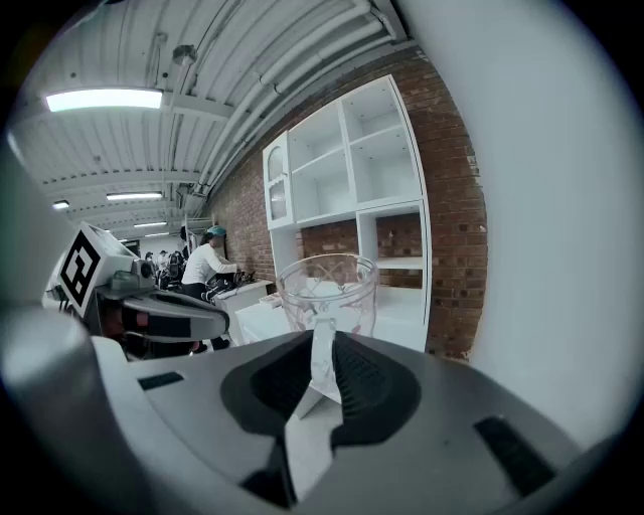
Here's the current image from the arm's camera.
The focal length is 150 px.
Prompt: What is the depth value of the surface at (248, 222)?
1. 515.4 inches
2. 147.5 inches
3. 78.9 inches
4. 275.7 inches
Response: 3

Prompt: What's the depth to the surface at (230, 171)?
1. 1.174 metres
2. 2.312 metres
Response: 2

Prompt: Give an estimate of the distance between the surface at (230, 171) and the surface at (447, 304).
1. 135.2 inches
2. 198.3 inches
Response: 1

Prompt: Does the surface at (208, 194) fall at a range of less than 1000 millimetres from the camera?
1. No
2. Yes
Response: 1

